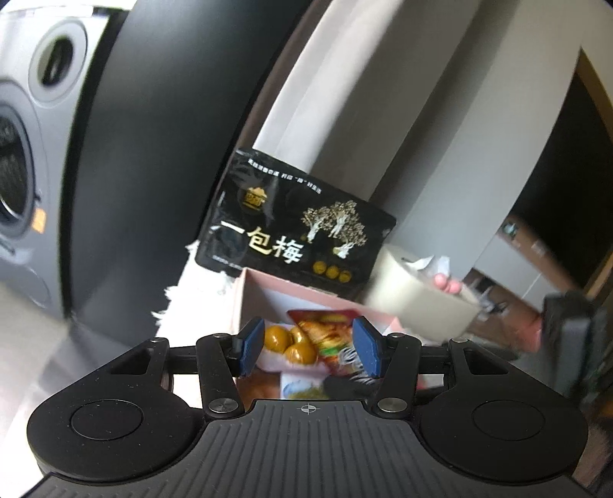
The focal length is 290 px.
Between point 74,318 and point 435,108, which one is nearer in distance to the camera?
point 74,318

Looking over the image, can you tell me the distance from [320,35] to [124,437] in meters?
0.457

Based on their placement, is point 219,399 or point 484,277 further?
point 484,277

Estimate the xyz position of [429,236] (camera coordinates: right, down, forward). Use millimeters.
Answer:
(485, -68, 1071)

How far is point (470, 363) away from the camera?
80 mm

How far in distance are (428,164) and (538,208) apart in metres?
0.879

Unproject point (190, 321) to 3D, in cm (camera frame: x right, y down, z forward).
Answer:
(-12.1, 7.1, 27.5)

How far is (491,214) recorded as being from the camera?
3.380ft

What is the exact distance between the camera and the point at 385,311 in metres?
0.427

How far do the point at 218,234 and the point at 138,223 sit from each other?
11.42 inches

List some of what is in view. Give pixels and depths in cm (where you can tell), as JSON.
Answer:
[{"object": "black pouch", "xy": [295, 226], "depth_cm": 36.7}, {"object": "pink box", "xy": [245, 295]}]

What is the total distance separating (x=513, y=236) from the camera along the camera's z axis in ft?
3.973

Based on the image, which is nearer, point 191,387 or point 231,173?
point 191,387

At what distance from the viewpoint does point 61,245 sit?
0.502 meters

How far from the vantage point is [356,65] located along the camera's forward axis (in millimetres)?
344

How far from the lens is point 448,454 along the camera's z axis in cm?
4.2

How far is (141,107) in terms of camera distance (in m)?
0.402

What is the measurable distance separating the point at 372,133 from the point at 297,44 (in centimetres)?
46.5
